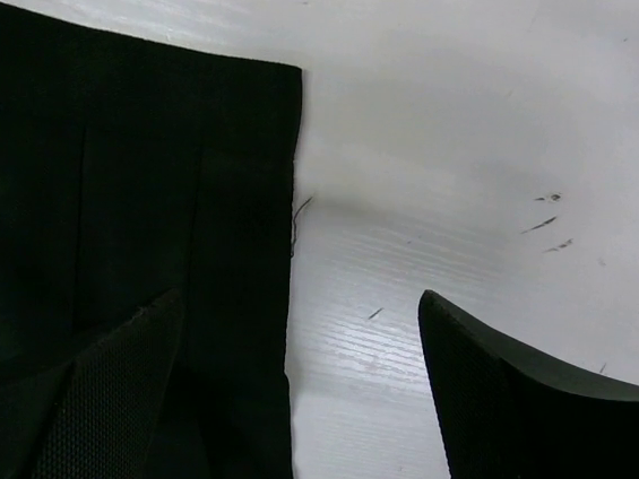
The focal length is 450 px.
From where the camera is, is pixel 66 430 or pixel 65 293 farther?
pixel 65 293

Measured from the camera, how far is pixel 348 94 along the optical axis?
16.6cm

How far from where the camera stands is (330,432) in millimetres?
209

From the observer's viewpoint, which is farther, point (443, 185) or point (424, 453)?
point (424, 453)

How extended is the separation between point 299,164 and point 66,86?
0.086m

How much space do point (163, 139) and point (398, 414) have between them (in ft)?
0.522

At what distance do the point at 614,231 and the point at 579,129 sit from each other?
0.160 ft

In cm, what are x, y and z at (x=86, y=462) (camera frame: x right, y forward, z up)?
(-4.7, 8.7, -4.5)

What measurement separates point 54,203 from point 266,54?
94 mm

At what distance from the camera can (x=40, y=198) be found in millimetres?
158

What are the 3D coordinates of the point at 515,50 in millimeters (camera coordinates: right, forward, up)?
(73, 166, 71)

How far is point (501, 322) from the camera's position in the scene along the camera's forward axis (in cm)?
19.9

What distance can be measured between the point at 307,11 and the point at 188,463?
0.194 m

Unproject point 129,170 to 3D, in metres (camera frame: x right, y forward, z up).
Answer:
(-0.069, 0.161, 0.025)

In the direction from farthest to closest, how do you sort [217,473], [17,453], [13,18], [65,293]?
[217,473] > [65,293] > [13,18] > [17,453]

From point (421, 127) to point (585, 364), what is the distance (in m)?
0.140

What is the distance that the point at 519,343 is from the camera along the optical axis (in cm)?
9.8

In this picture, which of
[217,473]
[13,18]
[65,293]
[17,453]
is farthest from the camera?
[217,473]

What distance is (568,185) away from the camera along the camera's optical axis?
183 mm

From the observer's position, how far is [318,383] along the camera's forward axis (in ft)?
0.659

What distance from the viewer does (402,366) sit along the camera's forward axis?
20.2 centimetres

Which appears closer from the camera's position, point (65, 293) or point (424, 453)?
point (65, 293)

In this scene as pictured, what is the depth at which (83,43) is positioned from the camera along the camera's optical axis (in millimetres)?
150
